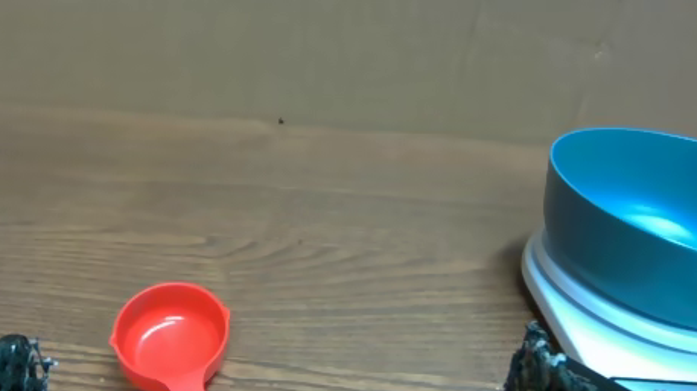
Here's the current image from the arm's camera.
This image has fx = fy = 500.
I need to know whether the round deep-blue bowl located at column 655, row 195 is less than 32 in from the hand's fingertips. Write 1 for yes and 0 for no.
1
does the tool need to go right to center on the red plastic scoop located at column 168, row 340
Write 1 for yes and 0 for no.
0
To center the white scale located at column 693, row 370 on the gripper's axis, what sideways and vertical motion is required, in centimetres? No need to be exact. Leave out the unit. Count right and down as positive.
[24, 14]
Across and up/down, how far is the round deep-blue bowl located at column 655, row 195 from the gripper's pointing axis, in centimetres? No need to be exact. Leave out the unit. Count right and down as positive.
[29, 10]
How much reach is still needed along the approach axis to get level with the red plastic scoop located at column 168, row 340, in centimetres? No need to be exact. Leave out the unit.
15
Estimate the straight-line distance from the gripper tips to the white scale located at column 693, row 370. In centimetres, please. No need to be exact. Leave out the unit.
31
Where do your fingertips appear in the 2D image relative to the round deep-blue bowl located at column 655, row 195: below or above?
below
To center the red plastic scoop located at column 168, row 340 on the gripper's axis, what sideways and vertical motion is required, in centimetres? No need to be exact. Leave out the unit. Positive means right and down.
[-7, 14]
